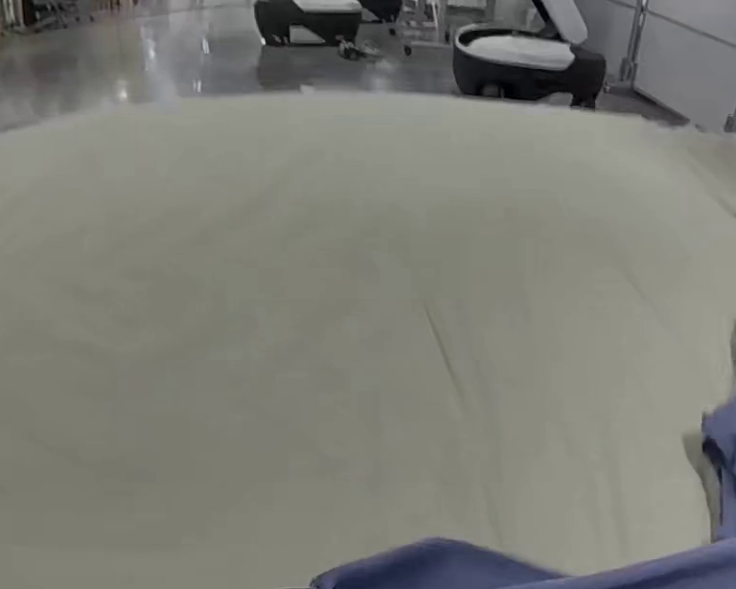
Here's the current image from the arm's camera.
> For this image, determine the depth of pixel column 399, row 36. [m]
3.92
> If you stretched a string from pixel column 399, row 36 straight to pixel column 483, row 235, how long would it be in m?
3.92
> Kindly provide the distance between pixel column 655, row 175 and pixel column 108, row 86. [m]
3.21
